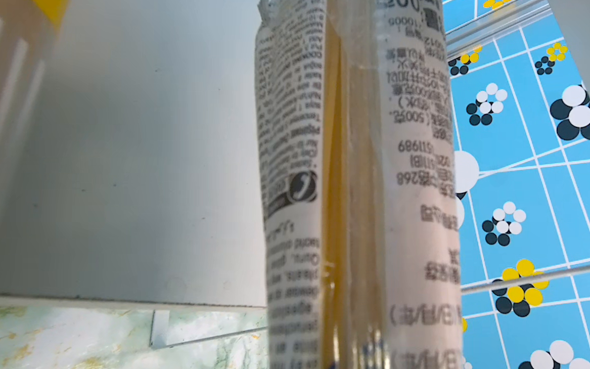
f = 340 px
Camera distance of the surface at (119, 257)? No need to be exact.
12 centimetres.

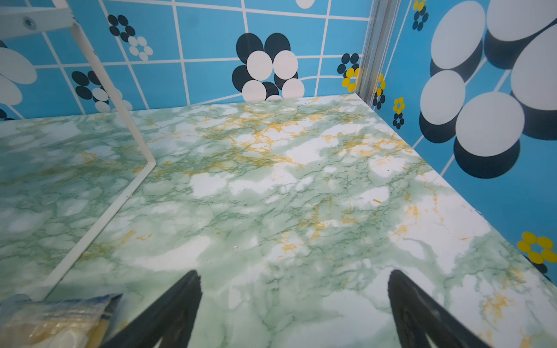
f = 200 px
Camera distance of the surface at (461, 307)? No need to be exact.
16 centimetres.

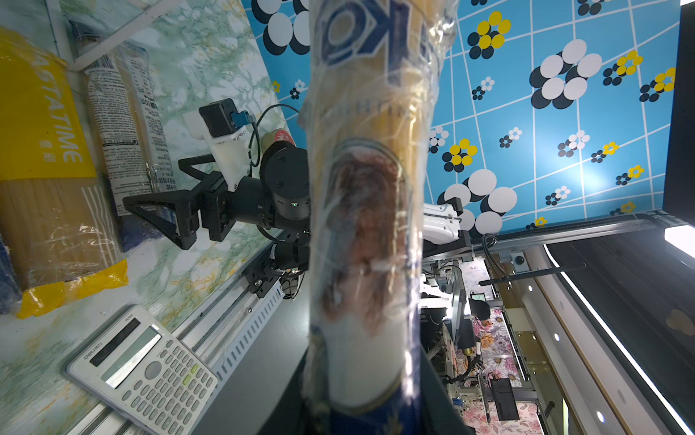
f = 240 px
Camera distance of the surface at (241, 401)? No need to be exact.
42 centimetres.

